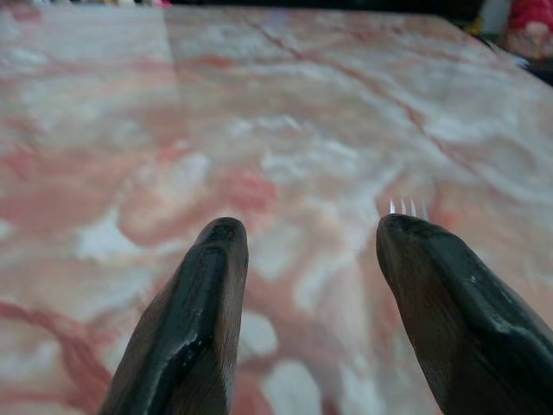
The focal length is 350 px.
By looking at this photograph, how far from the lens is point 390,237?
0.094 m

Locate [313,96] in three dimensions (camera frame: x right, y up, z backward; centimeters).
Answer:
(4.2, 11.5, -37.9)

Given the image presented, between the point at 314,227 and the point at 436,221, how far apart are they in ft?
0.266

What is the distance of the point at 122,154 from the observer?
28.1 cm

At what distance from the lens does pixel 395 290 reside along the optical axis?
0.094 m

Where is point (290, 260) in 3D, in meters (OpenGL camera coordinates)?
(0.009, -0.033, -0.199)

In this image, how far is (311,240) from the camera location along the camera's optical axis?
0.692 feet

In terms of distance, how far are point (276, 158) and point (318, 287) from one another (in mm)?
127

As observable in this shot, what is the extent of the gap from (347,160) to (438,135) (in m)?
0.102

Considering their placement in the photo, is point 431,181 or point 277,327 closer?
point 277,327

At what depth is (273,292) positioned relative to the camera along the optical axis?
18.1 cm

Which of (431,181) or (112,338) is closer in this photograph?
(112,338)

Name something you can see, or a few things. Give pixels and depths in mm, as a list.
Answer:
- fork [409,207]: 236 mm

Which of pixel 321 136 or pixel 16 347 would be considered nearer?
pixel 16 347

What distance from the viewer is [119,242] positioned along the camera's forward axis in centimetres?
20.7

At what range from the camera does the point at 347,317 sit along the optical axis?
171 mm

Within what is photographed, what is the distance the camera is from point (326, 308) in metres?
0.175

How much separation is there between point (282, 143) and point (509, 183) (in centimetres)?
17.8
